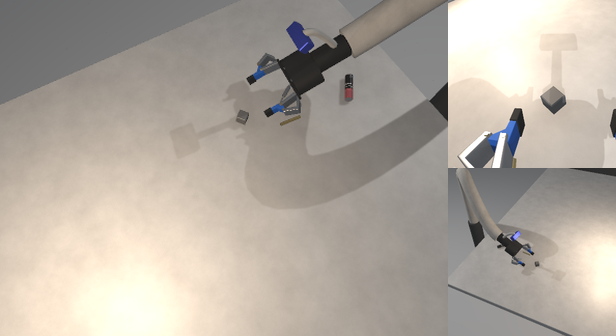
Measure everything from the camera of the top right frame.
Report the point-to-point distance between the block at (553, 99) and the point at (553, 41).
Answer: 14.8 cm
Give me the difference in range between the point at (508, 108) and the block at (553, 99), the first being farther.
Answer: 3.5 cm
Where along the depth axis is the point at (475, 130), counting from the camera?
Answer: 21.0 cm
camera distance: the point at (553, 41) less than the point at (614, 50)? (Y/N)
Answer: N
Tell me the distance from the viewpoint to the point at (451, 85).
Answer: 28.2 cm
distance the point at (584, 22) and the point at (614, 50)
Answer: 11.1 cm
